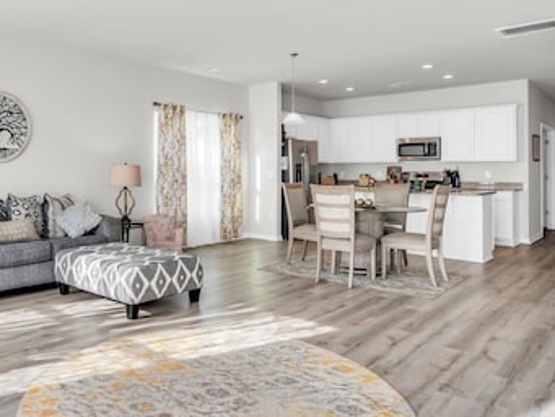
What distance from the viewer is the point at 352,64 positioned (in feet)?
22.9

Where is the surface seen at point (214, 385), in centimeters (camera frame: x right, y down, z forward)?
(-36, 95, 281)

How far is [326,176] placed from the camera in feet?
32.5

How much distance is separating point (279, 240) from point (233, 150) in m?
1.62

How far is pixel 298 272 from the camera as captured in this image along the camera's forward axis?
5835mm

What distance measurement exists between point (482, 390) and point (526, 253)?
5322 millimetres

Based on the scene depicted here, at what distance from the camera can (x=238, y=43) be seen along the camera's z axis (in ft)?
18.6

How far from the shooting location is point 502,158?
28.1ft

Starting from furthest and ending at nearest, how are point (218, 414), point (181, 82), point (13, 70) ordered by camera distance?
point (181, 82)
point (13, 70)
point (218, 414)

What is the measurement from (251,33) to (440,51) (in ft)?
8.04

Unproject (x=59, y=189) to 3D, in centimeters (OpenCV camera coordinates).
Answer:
(-255, -21, 554)

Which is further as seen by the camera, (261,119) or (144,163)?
(261,119)

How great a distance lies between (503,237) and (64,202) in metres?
6.57

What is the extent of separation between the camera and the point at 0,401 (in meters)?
2.41

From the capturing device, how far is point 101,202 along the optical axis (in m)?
6.08

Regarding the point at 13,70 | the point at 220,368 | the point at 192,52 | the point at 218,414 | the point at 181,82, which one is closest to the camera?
the point at 218,414

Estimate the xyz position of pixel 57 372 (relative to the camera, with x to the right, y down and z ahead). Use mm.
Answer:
(-1271, 944, 2811)

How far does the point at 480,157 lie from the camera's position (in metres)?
8.76

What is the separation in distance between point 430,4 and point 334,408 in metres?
3.56

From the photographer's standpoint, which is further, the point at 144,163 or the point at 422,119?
the point at 422,119

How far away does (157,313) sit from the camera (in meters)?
4.11

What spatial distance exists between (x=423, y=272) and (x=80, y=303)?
3.76 meters

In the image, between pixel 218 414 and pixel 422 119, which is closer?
pixel 218 414
